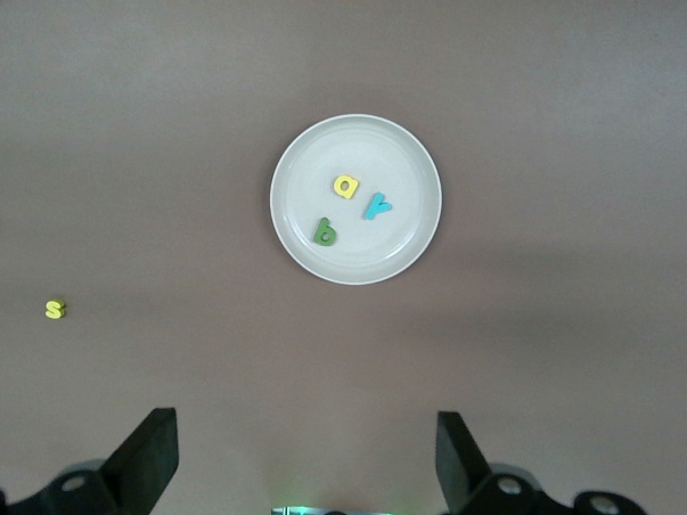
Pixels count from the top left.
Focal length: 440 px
> Looking at this photo, what's the depth of point (286, 195)? Use a full sentence.
Point (286, 195) is at a depth of 52.3 cm.
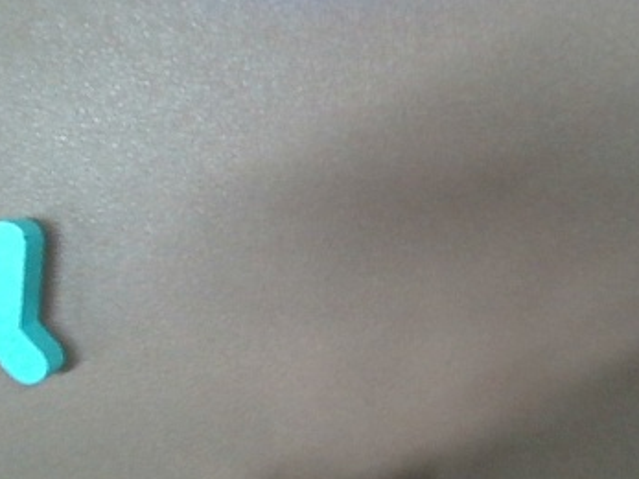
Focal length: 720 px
> Looking at this photo, what's the depth of point (37, 227)? Use a full sentence.
Point (37, 227) is at a depth of 15.1 cm.
